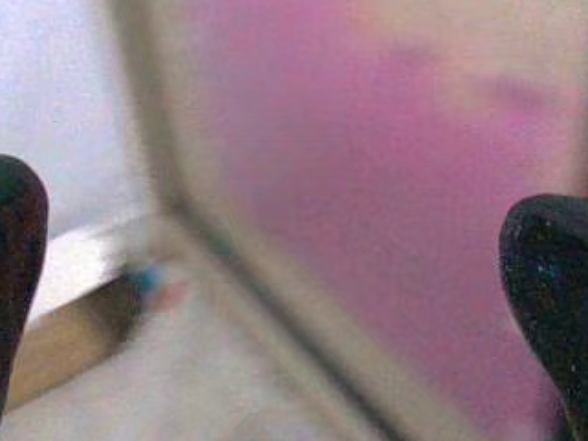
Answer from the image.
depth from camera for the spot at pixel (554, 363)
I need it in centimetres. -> 9.6 centimetres
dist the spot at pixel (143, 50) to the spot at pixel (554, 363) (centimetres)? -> 95.9 centimetres
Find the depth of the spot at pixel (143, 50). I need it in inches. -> 39.0 inches
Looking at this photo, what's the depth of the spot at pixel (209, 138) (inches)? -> 36.5 inches
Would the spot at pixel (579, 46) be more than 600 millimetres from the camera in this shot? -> No
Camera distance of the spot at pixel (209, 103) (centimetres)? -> 88.3 centimetres
